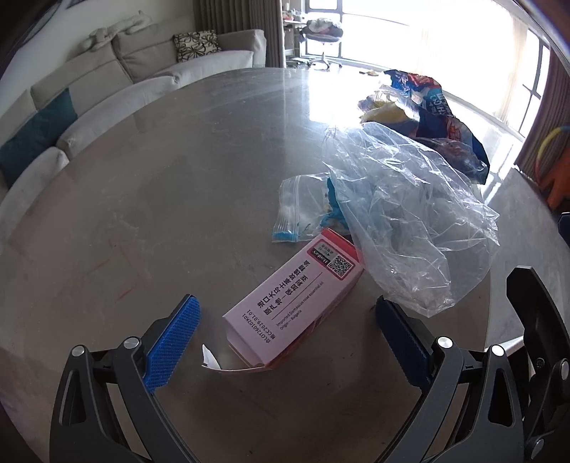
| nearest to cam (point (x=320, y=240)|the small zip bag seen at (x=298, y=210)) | Point (x=320, y=240). |
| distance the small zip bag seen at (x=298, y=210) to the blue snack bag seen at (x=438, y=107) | 182 mm. |
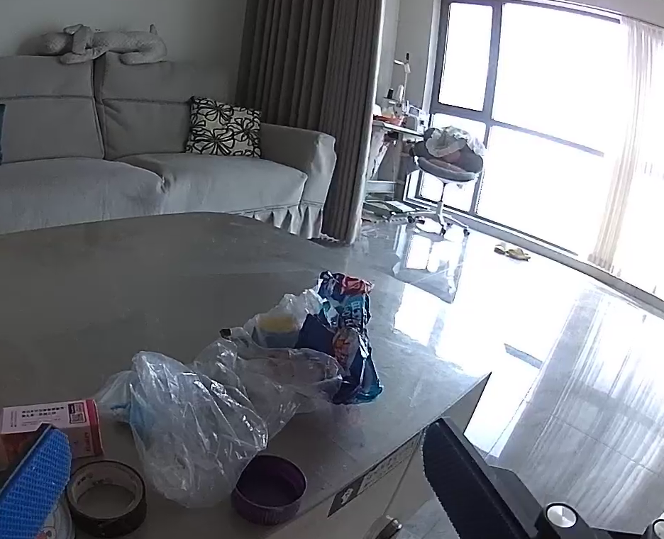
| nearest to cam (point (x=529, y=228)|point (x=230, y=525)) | Point (x=230, y=525). |
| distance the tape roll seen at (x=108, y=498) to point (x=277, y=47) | 2610 mm. |
